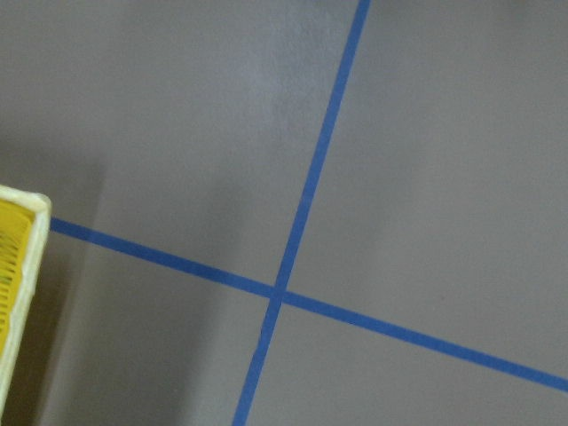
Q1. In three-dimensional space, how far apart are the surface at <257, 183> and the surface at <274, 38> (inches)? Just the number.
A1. 5

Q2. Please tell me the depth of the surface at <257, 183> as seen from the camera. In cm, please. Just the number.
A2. 34

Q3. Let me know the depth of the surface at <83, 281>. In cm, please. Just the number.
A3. 31

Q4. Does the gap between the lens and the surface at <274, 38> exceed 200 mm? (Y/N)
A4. Y.

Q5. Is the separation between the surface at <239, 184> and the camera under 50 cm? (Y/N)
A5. Y.

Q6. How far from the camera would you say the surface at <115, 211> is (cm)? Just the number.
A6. 32

